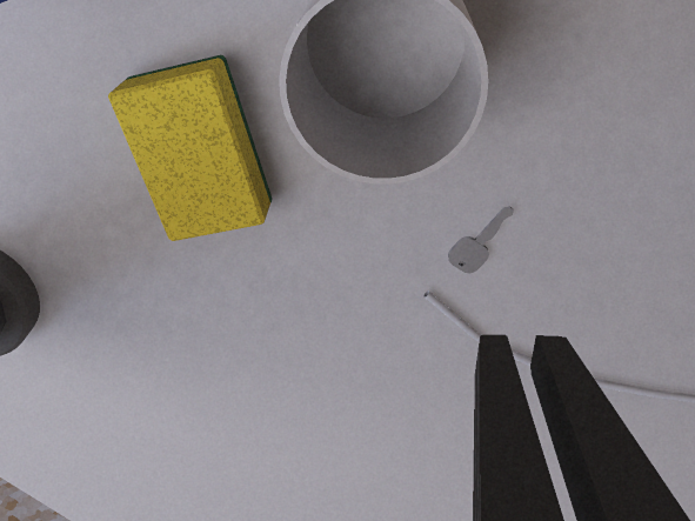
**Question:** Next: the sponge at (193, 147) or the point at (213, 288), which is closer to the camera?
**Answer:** The sponge at (193, 147)

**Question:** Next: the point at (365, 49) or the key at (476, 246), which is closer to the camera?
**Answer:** The point at (365, 49)

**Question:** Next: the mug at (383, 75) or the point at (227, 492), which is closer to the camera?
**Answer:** The mug at (383, 75)

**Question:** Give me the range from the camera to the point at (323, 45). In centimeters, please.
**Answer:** Approximately 37.3cm

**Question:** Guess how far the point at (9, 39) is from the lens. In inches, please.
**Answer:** Approximately 15.2in

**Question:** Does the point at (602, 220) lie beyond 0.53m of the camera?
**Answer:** No

